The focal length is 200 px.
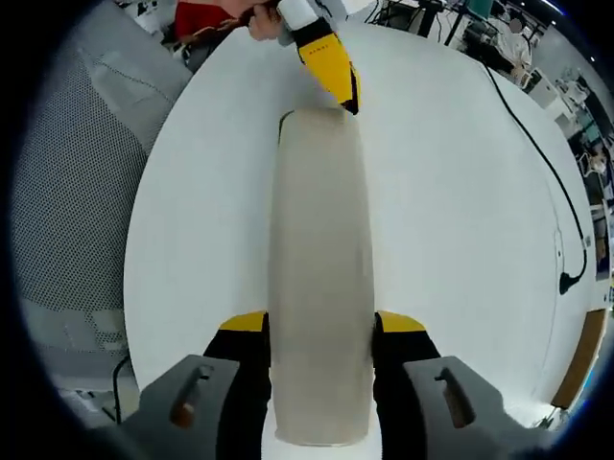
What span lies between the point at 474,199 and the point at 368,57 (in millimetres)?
241

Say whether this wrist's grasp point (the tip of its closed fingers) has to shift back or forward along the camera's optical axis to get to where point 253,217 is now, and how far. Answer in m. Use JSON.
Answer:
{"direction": "forward", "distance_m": 0.021}

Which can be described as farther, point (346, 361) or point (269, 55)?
point (269, 55)

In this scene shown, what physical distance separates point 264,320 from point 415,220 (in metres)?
0.130

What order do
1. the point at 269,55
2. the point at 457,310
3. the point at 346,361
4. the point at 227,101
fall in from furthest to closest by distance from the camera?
the point at 269,55 > the point at 227,101 > the point at 457,310 > the point at 346,361

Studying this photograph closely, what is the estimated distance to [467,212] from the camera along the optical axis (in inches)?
5.95

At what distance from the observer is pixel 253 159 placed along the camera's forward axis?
0.533 ft

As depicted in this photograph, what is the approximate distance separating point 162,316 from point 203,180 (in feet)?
0.425

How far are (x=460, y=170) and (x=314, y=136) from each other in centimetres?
15.3

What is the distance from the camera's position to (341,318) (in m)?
0.092

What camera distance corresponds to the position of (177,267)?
13.8 cm

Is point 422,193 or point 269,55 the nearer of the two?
point 422,193

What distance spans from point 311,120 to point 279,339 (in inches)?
5.40

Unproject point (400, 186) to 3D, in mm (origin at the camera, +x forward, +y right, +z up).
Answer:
(156, 69, 32)

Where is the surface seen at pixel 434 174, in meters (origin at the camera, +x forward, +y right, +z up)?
(0.160, 0.107, 0.046)

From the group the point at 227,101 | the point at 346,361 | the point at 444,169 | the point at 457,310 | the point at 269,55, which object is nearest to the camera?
the point at 346,361

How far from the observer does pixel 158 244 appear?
0.470 feet

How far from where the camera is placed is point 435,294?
5.24 inches

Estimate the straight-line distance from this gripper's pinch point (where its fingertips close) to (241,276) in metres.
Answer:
0.069

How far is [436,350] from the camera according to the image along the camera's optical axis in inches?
2.46

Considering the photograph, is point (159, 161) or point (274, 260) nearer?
point (274, 260)

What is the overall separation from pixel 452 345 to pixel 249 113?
0.290 m

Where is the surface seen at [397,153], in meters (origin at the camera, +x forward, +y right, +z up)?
(0.165, 0.073, 0.064)

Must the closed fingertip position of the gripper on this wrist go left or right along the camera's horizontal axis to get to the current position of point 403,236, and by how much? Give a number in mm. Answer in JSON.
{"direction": "right", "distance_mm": 55}

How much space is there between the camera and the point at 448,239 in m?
0.145

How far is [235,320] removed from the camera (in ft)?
0.300

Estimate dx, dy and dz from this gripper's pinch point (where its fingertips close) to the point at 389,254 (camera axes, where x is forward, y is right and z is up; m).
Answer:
(0.014, 0.042, 0.034)
